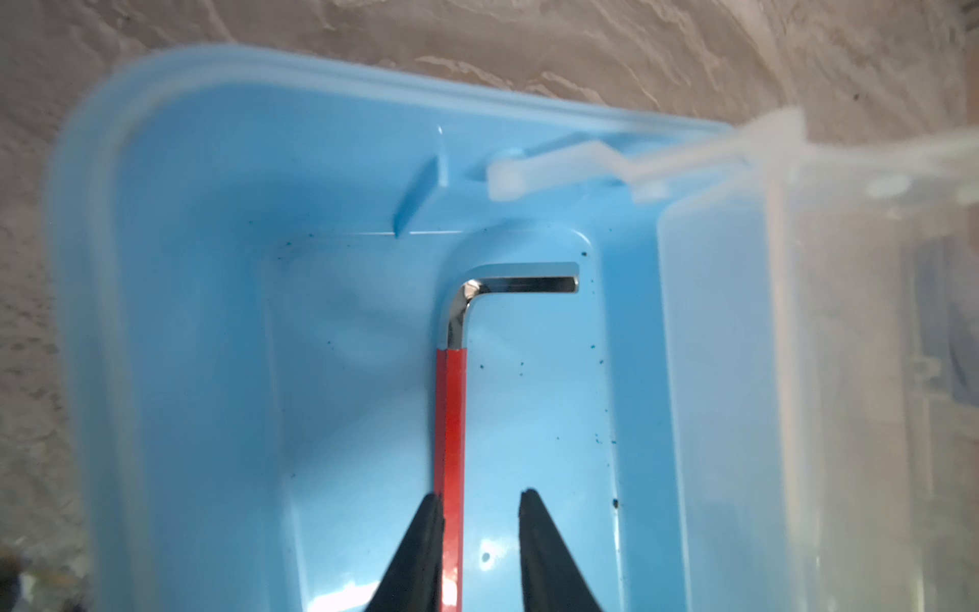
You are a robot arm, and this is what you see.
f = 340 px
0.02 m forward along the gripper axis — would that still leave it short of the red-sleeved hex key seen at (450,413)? Yes
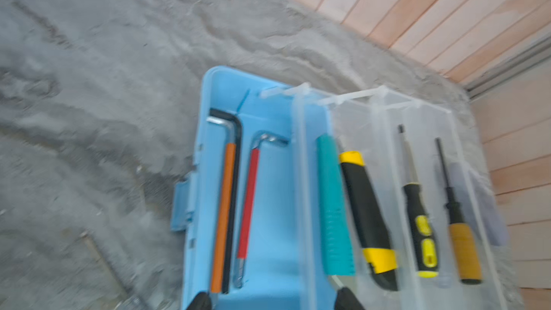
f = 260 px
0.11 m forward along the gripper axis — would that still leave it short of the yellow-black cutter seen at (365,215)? Yes
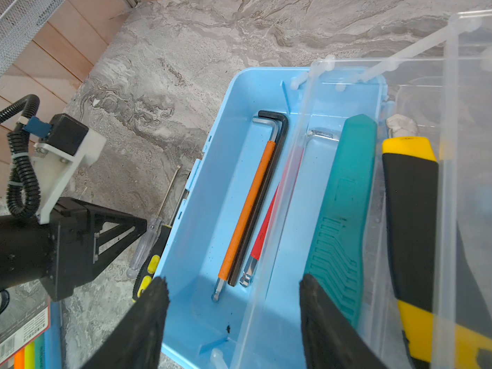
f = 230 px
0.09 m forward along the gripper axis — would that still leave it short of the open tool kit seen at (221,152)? Yes
